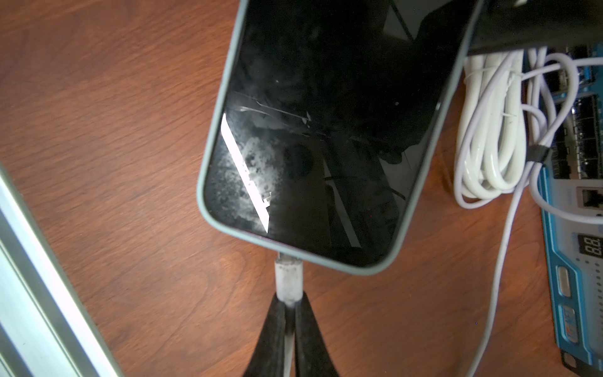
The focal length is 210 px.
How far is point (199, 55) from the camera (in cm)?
13.7
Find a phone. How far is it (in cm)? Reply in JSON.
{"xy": [342, 75], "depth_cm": 7.2}
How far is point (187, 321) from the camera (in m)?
0.14
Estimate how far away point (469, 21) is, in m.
0.07
